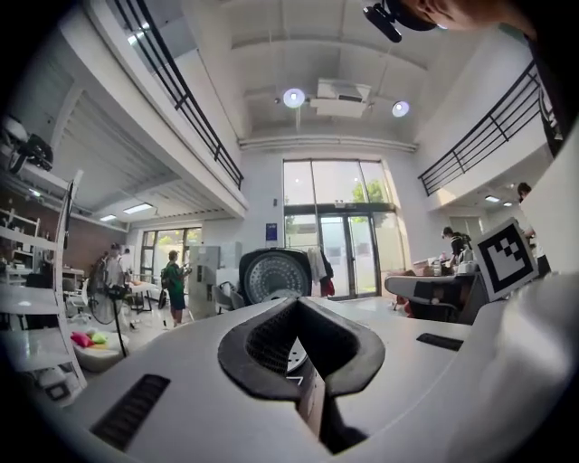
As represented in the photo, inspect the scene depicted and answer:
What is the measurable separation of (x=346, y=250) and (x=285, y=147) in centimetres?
355.1

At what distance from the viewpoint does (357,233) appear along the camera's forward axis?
3.643 metres

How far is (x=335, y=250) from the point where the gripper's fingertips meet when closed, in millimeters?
3653

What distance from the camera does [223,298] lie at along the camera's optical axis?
5.859 feet

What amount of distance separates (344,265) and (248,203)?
3.029m

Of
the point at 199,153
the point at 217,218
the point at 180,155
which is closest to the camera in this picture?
the point at 180,155

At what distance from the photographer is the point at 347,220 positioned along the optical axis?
3739 mm

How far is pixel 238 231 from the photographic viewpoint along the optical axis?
136.14 inches

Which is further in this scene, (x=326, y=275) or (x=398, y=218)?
(x=398, y=218)

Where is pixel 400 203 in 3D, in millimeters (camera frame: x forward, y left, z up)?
(3503, -3191, 835)

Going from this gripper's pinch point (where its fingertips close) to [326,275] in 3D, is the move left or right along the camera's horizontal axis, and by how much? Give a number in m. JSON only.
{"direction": "right", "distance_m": 0.677}

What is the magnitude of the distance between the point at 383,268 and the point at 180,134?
16.247 ft

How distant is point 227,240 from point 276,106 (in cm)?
433.5

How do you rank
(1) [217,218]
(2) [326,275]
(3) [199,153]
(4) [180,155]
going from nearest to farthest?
(4) [180,155], (3) [199,153], (2) [326,275], (1) [217,218]

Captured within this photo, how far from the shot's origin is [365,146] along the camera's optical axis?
384.2 cm

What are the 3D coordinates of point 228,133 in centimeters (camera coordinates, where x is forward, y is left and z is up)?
(300.6, 176.1, 260.3)

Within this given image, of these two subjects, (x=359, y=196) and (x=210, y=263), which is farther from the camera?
(x=359, y=196)

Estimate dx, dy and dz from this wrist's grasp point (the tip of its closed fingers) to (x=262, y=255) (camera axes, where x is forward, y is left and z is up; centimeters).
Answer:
(35.8, 11.8, -3.4)

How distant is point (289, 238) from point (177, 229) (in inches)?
151.14

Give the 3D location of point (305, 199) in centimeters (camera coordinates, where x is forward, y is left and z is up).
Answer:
(387.9, -31.4, 90.1)

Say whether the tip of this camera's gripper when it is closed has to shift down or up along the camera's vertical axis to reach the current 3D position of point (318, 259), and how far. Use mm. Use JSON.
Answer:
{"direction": "down", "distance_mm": 599}

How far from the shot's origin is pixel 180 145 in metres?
1.264

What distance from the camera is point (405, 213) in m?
3.416

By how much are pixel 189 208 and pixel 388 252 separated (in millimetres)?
5739

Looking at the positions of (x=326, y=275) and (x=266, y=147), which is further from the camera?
(x=266, y=147)

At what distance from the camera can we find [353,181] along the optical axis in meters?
4.008

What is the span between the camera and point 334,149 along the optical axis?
3933 millimetres
